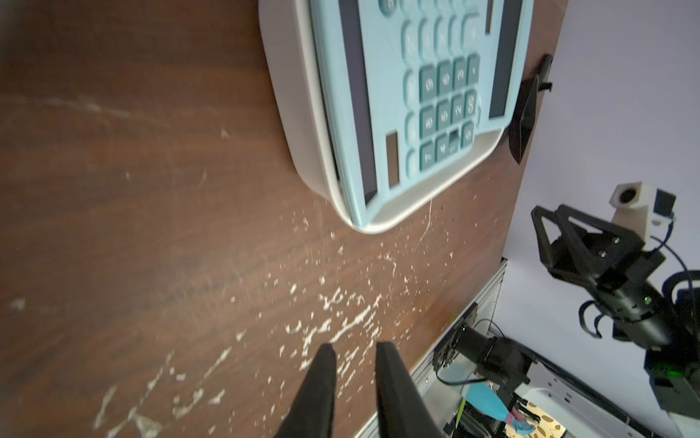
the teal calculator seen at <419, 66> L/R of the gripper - Right.
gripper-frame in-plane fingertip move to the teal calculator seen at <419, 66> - Right: 4 cm, then up: 10 cm.
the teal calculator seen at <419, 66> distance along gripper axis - 10 cm.
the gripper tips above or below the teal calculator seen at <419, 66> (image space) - Below.
